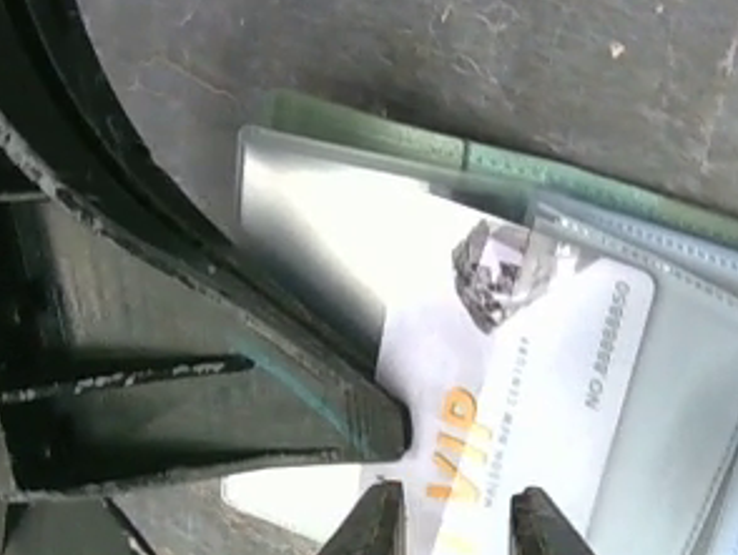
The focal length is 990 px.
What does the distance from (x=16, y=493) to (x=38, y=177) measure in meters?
0.064

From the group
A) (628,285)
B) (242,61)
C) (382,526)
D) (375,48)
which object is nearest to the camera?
(382,526)

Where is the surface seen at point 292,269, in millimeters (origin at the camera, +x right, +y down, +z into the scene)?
(-16, -1, 217)

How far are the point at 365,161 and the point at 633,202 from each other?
0.055 m

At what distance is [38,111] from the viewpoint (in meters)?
0.193

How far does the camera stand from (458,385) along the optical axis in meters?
0.198

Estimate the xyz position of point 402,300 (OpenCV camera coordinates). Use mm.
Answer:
(7, 5, 203)

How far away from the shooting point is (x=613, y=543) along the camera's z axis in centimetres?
17.9

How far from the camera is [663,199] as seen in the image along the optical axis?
17.5 cm

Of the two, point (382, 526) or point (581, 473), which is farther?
point (581, 473)

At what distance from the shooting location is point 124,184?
0.210 metres

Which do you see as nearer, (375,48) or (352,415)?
(352,415)

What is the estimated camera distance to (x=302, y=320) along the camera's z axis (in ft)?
0.688

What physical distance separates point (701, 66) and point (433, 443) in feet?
0.297

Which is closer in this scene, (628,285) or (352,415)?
(628,285)

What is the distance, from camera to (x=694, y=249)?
0.549ft

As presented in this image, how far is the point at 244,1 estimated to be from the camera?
0.265 meters

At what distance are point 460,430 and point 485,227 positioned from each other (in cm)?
4.2

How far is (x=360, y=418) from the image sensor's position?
0.670 feet

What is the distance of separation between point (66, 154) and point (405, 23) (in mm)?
78

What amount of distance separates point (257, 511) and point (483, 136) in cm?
11.2

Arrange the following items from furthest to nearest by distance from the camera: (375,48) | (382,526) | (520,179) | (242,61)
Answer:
(242,61)
(375,48)
(520,179)
(382,526)

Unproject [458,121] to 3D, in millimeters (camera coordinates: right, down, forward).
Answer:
(19, -33, 214)
